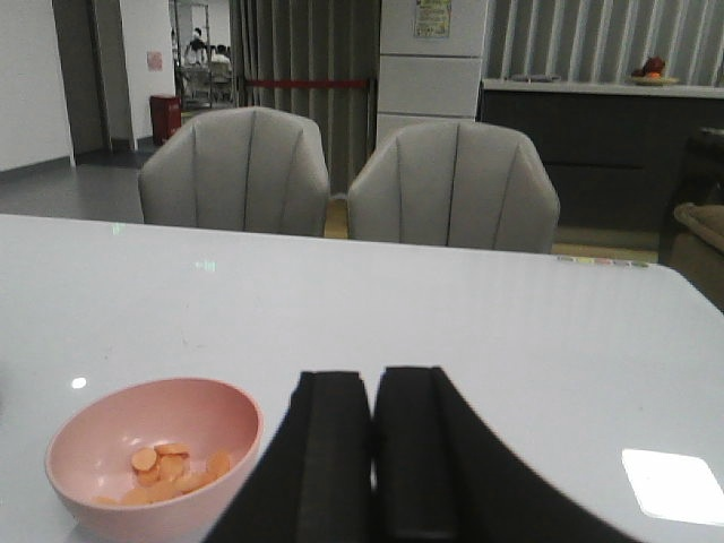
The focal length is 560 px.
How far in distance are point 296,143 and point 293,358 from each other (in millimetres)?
899

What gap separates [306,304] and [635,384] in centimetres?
37.2

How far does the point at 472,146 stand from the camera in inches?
51.72

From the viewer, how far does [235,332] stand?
2.055 ft

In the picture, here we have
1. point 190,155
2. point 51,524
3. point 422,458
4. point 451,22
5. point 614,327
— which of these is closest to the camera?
point 422,458

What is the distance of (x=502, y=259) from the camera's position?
2.849 ft

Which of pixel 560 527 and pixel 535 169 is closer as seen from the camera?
pixel 560 527

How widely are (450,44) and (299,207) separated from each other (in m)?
1.970

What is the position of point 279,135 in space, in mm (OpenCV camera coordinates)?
(-198, -310, 1403)

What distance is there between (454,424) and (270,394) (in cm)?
44.6

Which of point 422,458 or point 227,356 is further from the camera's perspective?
point 227,356

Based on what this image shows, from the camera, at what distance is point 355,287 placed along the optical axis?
75.3 cm

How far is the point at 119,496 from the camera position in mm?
374

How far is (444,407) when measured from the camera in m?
0.096

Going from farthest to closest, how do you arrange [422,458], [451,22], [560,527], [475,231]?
[451,22]
[475,231]
[422,458]
[560,527]

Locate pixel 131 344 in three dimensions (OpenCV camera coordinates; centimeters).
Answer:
(-24.0, 9.1, 59.3)

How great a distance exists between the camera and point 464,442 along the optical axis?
0.085m

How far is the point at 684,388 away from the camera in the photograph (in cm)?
54.3

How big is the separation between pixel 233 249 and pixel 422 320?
1.191 ft

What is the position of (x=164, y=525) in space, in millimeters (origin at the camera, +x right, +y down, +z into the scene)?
(-111, 152, 320)

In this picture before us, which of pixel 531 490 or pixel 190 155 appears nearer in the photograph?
pixel 531 490

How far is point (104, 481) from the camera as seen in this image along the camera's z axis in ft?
1.232

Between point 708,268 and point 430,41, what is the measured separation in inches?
79.72
